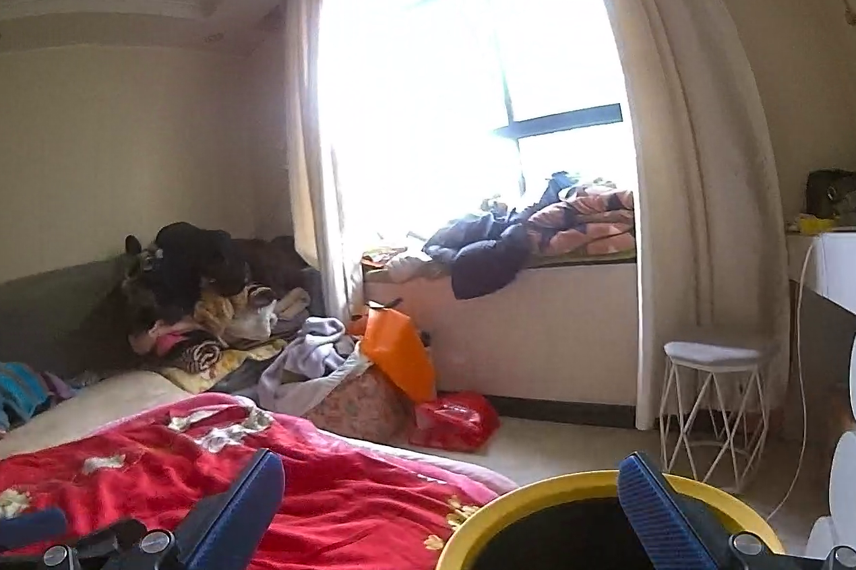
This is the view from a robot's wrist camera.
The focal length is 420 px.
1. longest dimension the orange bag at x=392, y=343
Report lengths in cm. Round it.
41cm
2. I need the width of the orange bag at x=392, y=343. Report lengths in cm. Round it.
22cm
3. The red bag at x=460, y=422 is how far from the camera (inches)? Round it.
63in
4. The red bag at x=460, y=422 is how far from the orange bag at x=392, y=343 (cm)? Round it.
42cm
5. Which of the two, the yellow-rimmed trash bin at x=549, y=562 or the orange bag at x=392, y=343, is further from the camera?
the orange bag
